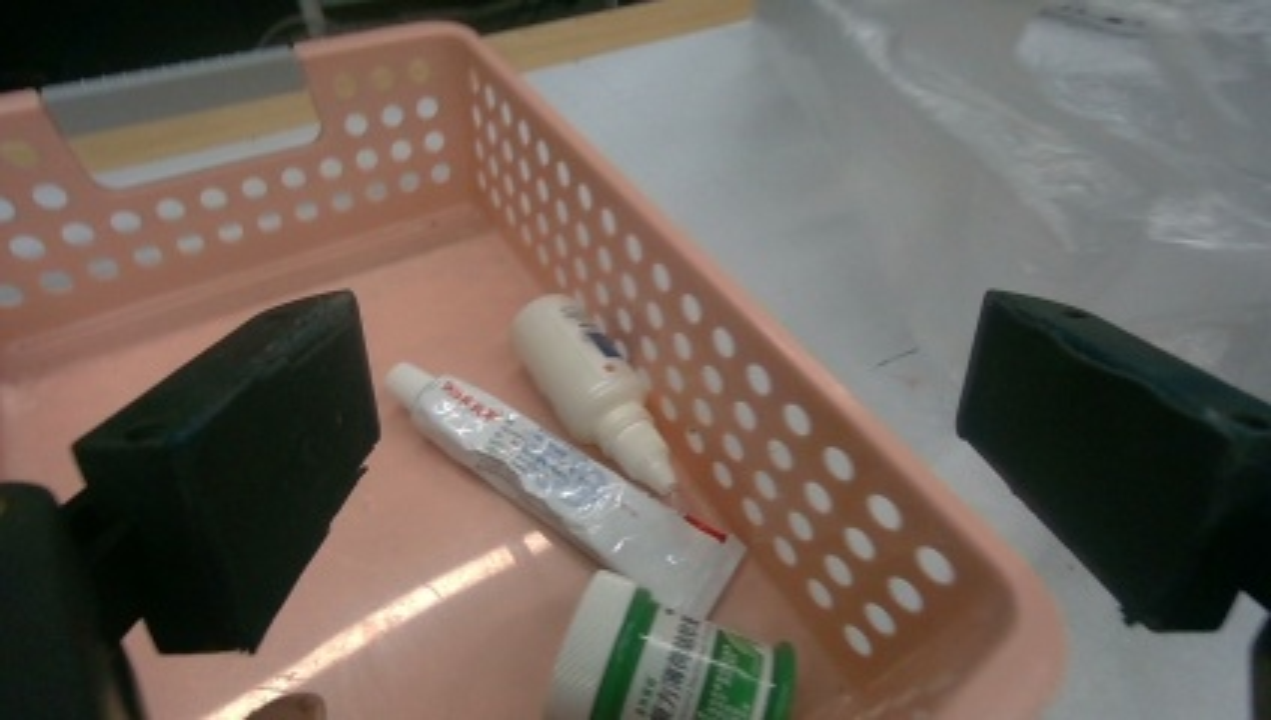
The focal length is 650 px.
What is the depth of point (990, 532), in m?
0.132
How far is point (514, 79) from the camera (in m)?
0.237
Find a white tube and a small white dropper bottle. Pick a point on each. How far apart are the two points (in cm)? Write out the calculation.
White tube: pixel (562, 487), depth ≈ 20.7 cm
Small white dropper bottle: pixel (592, 385), depth ≈ 21.6 cm
Difference across the image ≈ 3.3 cm
Depth difference = 21.6 - 20.7 = 0.9 cm
Distance = √(difference across the image² + depth difference²) = √(3.3² + 0.9²) = 3.4 cm
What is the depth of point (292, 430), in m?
0.071
